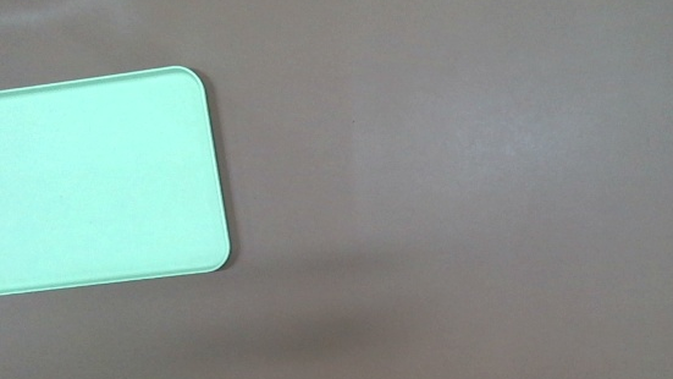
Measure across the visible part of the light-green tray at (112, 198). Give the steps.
Real size ≈ 26.7 cm
Edge pixels: (93, 78), (116, 281)
Apparent size = sqrt((116 - 93)^2 + (281 - 78)^2) = 204 px
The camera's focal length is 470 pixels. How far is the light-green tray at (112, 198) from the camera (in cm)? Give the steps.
Distance = focal length * real size / apparent size = 470 * 26.7 / 204 = 61.5 cm
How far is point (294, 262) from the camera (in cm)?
63.0
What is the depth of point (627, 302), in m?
0.612
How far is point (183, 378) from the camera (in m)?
0.666
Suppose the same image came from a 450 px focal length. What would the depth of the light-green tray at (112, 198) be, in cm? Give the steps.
Distance = focal length * real size / apparent size = 450 * 26.7 / 204 = 58.9 cm
